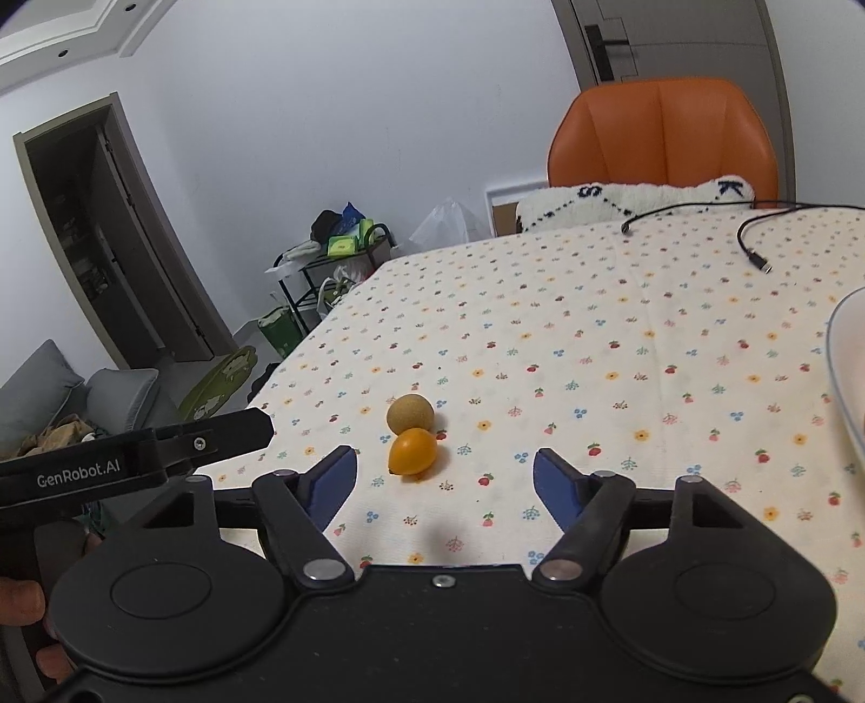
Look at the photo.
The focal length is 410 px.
How far is the small orange fruit from me, looking through this camera (millimeters)? Leave out the unit.
Answer:
208
Can I get the width of the small orange fruit (millimeters)? Leave out the unit.
Answer:
25
